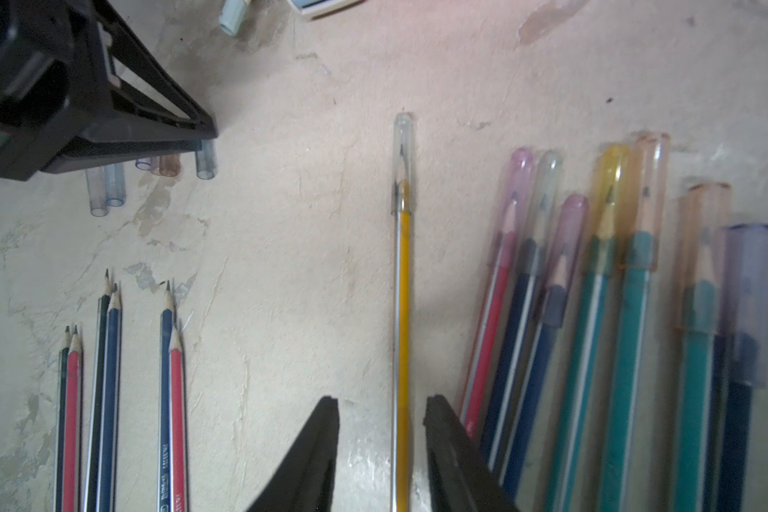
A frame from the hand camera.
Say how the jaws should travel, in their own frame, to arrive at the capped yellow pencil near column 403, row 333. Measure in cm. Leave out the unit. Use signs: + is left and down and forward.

-0.9, -0.3, +3.6

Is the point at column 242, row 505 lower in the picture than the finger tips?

yes

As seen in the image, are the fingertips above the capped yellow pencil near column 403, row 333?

no

